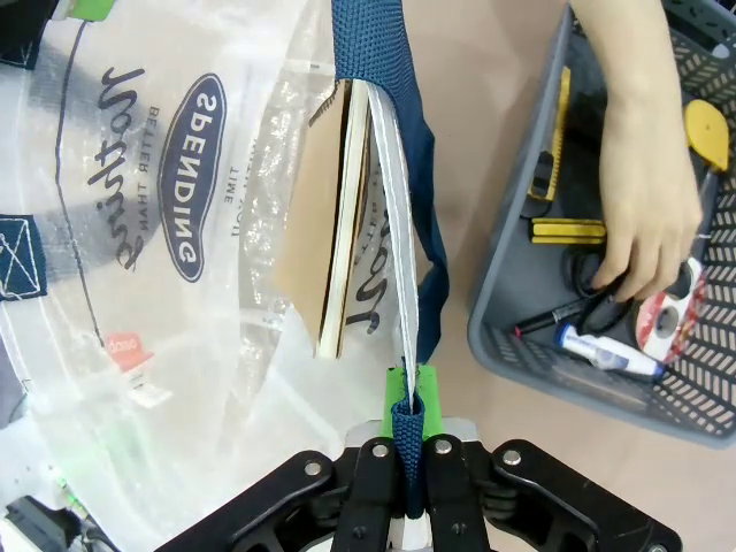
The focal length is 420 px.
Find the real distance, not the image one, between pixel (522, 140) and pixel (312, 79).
Close to 7.4 in.
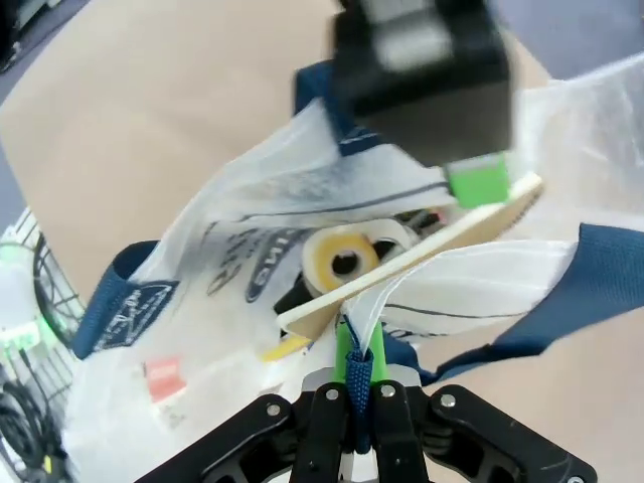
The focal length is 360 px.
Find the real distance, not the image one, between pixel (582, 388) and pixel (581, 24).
Close to 72.2 in.
